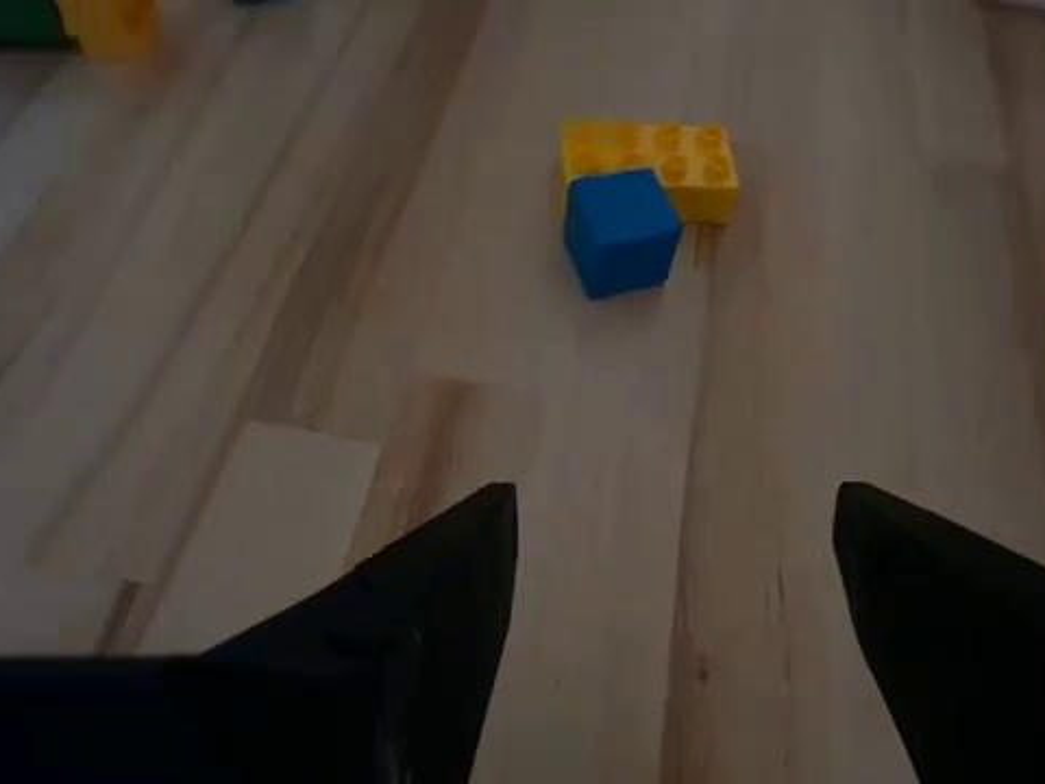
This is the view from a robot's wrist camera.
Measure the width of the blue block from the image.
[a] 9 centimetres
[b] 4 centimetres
b
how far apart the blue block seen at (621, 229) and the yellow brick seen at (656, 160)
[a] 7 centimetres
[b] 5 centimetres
b
